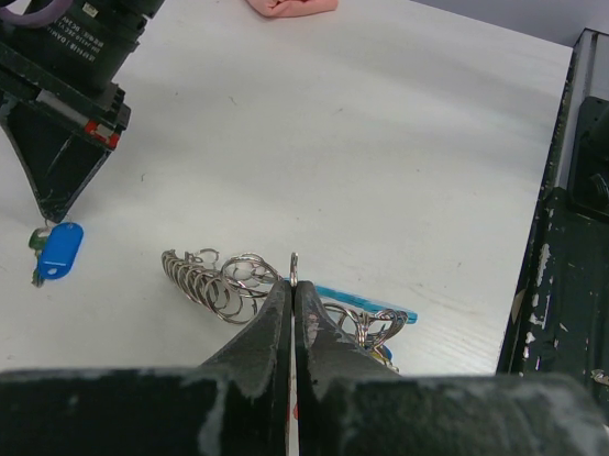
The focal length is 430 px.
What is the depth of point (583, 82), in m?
0.52
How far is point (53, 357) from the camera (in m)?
0.26
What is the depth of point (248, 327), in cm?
10.1
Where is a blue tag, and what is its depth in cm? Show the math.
Location: (65, 240)
Edges: (45, 246), (75, 257)
Size in the image = sqrt((75 - 45)^2 + (257 - 246)^2) = 32 px
Physical size ≈ 2.3 cm
Depth = focal length * physical size / size in the image = 430 * 2.3 / 32 = 30.9 cm
